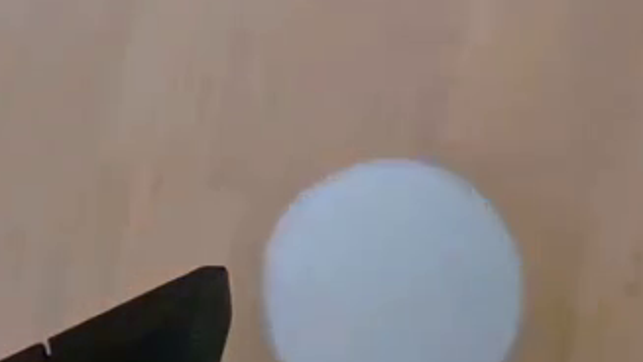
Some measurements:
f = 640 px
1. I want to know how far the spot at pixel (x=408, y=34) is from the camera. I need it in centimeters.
18.2
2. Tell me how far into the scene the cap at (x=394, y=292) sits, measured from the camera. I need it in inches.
4.3
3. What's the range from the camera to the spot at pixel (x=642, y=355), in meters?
0.162
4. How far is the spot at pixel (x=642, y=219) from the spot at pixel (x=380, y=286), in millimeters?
98
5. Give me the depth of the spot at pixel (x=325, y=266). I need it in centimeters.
11.0
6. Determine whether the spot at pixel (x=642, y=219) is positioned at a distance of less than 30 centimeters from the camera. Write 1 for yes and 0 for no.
1
